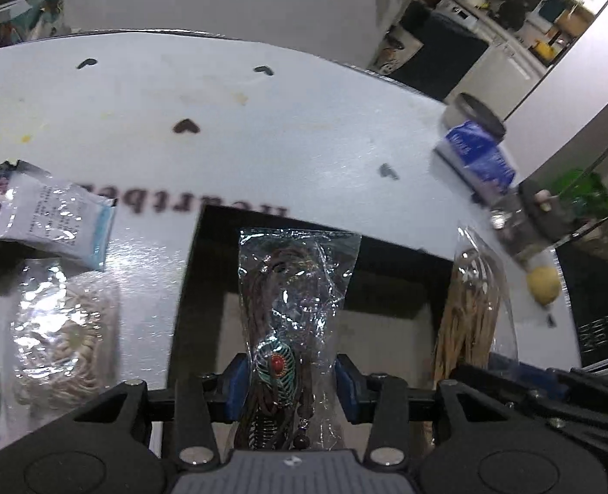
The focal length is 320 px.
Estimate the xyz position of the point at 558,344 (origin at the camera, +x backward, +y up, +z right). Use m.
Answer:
(-0.344, -0.126, 0.375)

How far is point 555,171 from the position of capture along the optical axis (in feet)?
4.260

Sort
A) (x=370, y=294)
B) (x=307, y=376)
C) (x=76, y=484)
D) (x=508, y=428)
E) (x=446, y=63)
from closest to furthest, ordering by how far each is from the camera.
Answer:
(x=76, y=484) < (x=508, y=428) < (x=307, y=376) < (x=370, y=294) < (x=446, y=63)

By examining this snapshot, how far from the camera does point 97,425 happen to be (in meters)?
0.058

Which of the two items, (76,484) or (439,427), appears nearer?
(76,484)

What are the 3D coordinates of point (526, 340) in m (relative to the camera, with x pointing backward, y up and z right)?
(-0.321, -0.107, 0.281)

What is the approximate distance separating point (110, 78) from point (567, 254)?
179.7cm

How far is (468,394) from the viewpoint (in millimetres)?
81

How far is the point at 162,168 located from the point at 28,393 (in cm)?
21.9

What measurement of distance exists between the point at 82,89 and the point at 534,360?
0.657 m

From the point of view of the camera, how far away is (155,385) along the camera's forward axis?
0.604 feet

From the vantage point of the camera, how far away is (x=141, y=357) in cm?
19.0

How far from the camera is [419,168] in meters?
0.399

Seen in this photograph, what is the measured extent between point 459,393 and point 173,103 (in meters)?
0.373

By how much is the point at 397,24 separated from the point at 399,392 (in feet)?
4.080

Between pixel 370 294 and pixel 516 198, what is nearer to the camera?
pixel 370 294

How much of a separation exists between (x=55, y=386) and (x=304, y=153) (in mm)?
310

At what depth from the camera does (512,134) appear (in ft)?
4.962

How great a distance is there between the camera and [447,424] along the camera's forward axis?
0.225ft

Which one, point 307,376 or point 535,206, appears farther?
point 535,206

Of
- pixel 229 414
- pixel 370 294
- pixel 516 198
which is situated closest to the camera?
pixel 229 414

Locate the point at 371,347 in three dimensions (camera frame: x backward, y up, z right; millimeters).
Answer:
(-246, -80, 55)

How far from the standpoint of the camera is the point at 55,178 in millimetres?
195
